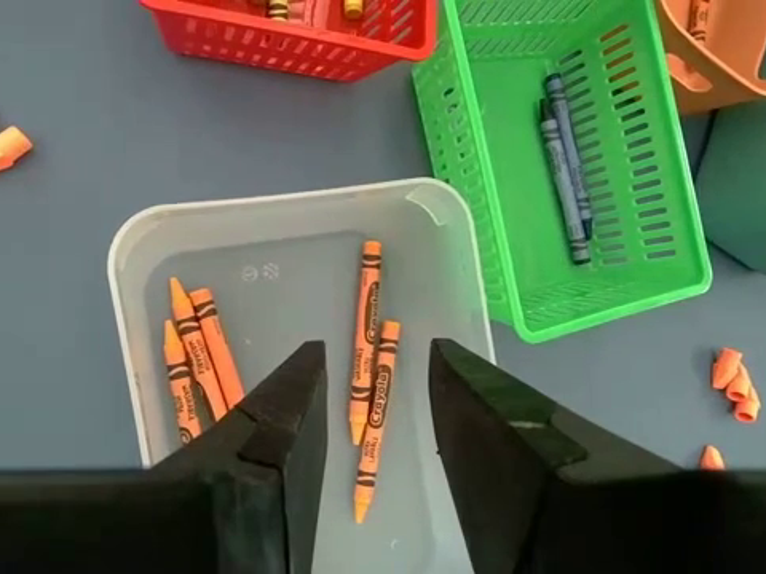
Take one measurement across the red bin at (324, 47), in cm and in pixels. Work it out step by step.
True span: about 10.8 cm
Opposite edges: (165, 40), (434, 40)
Span in the image = 434 - 165 = 269 px
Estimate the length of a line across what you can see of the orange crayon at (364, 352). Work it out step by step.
True span: about 9.3 cm
Opposite edges: (357, 444), (373, 240)
Span in the image = sqrt((373 - 357)^2 + (444 - 240)^2) = 205 px
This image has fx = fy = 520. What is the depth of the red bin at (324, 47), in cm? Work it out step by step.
Distance = focal length * true span / span in the image = 520 * 10.8 / 269 = 20.9 cm
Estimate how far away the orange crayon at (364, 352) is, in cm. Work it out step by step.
Distance = focal length * true span / span in the image = 520 * 9.3 / 205 = 23.6 cm
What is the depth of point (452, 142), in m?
0.227
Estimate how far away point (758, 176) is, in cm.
26.7
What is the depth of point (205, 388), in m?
0.212
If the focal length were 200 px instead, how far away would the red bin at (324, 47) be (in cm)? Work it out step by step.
Distance = focal length * true span / span in the image = 200 * 10.8 / 269 = 8.0 cm
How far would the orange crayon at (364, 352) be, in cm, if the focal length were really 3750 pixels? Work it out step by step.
Distance = focal length * true span / span in the image = 3750 * 9.3 / 205 = 170.1 cm
